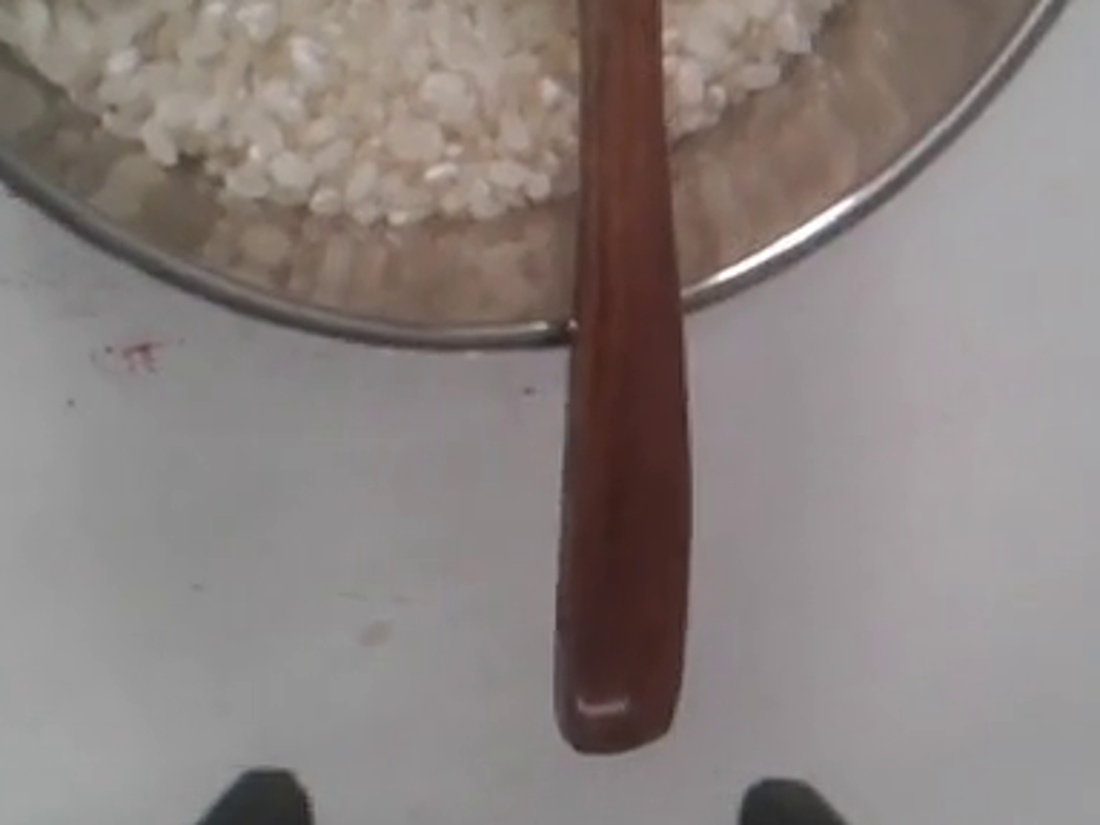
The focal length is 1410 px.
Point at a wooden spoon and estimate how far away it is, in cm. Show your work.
Pixel: (625, 542)
Edge pixels: (574, 346), (683, 350)
Span in the image = sqrt((683 - 574)^2 + (350 - 346)^2) = 109 px
Physical span: about 1.2 cm
Depth = focal length * physical span / span in the image = 1410 * 1.2 / 109 = 15.5 cm
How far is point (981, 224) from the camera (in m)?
0.249
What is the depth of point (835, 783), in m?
0.306
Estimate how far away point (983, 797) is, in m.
0.325
